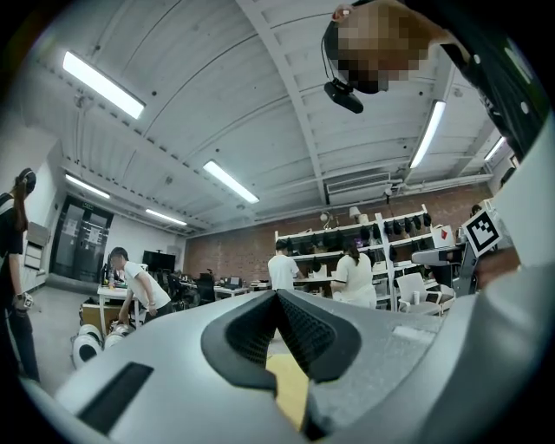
The scene depth at pixel (157, 224) is 365 cm.
The depth of pixel (232, 284) is 315 cm.
Measured from the camera, pixel (387, 192) is 206 cm away.
The image puts pixel (212, 269) at a depth of 392 cm.
From the viewpoint of this photo, pixel (225, 267) is 374 cm away.
The depth of pixel (336, 153) is 188 cm.
